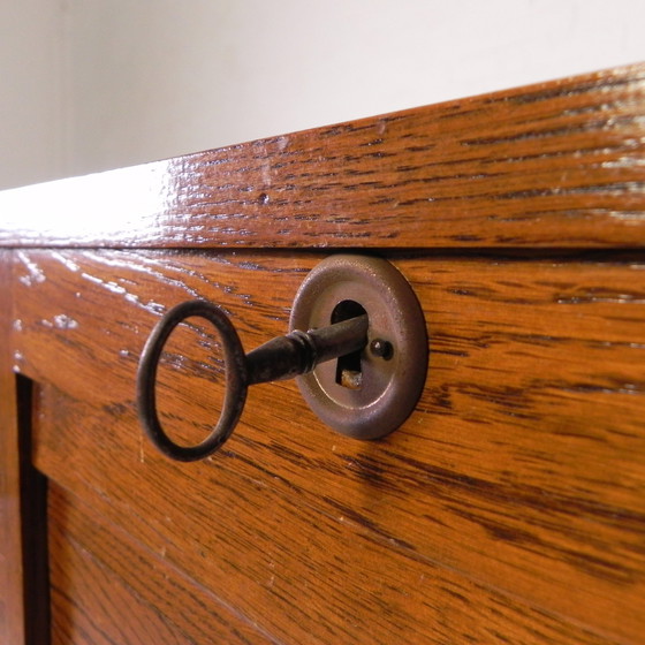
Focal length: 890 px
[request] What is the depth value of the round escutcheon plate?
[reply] Approximately 15.1 cm
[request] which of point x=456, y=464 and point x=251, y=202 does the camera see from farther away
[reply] Point x=251, y=202
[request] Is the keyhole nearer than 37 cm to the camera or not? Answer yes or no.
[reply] Yes
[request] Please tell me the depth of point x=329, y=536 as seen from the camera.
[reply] Approximately 16.4 cm
